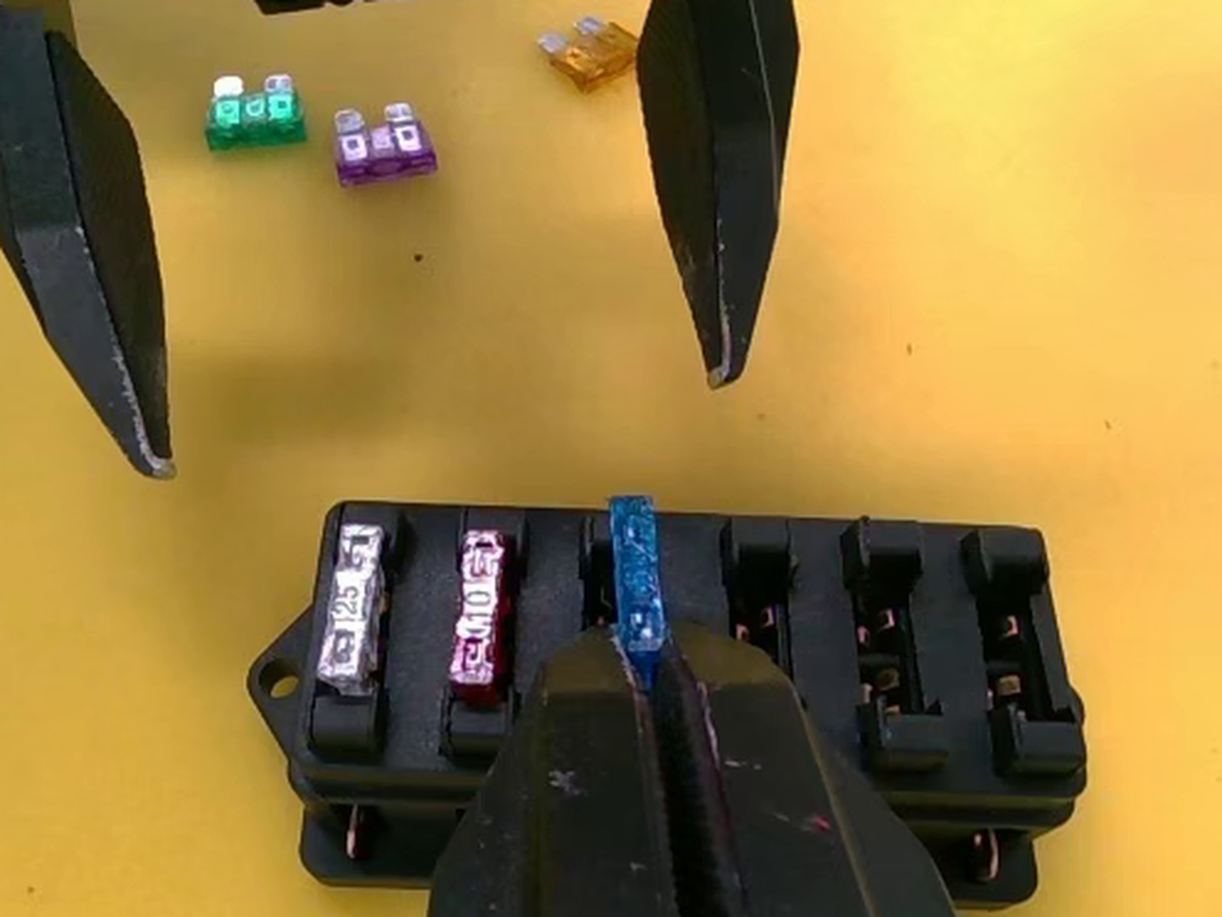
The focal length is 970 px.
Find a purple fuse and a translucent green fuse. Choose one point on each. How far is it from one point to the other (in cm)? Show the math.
Purple fuse: pixel (388, 154), depth: about 18.4 cm
Translucent green fuse: pixel (245, 119), depth: about 18.9 cm
Offset across the image: about 3.0 cm
Depth offset = 18.9 - 18.4 = 0.5 cm
Total distance = sqrt(offset across the image^2 + depth offset^2) = sqrt(3.0^2 + 0.5^2) = 3.0 cm
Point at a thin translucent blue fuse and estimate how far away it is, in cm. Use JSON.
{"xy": [639, 587], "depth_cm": 10.6}
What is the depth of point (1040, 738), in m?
0.11
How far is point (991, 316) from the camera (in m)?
0.17
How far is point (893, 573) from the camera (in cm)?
12.3
